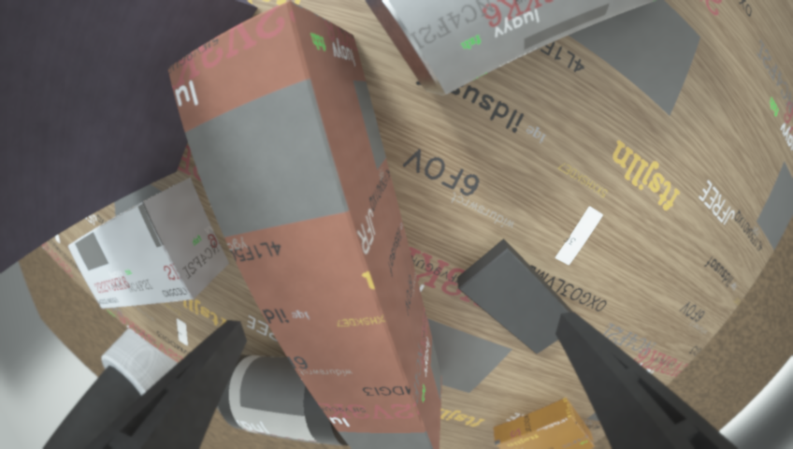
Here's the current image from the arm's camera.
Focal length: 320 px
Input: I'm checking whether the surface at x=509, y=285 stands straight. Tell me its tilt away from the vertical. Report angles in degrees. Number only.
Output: 90
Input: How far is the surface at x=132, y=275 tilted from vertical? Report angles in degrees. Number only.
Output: 90
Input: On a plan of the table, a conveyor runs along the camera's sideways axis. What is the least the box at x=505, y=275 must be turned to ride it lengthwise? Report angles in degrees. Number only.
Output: 42
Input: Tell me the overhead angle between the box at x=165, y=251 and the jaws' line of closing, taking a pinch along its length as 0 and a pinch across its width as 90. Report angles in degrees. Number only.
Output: 15
